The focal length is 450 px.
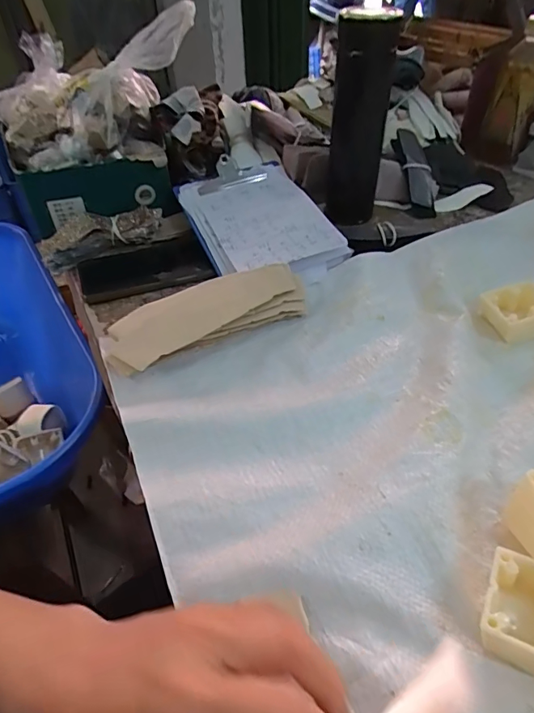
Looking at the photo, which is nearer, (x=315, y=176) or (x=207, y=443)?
(x=207, y=443)

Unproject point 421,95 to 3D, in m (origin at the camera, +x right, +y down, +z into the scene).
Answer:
(0.256, -0.433, 0.753)

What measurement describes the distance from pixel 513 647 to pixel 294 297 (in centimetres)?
31.9

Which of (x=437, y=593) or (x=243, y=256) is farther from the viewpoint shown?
(x=243, y=256)

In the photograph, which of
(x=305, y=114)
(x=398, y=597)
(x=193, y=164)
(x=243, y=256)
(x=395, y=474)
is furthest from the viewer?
(x=305, y=114)

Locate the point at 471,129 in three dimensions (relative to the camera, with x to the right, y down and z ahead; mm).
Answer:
(336, -373, 747)

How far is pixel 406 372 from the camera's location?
1.342 feet

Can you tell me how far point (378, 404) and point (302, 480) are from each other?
0.324 feet

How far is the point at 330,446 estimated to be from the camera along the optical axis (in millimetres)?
353

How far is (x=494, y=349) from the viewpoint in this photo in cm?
43.4

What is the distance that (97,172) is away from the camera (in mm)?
527

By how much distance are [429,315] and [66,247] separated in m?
0.41

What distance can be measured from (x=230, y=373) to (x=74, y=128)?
397 mm

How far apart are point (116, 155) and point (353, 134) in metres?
0.30

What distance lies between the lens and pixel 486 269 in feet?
1.65

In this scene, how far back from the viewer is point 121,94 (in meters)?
0.57

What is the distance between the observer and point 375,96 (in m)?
0.54

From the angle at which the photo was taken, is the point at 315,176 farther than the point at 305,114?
No

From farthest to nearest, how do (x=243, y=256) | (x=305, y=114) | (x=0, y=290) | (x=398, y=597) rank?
(x=0, y=290)
(x=305, y=114)
(x=243, y=256)
(x=398, y=597)

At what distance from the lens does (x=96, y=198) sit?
21.97 inches

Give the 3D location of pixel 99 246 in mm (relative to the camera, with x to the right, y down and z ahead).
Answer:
(-206, -135, 558)

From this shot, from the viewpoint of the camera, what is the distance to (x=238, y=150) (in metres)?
0.62

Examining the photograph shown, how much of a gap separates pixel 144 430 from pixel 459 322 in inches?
12.39
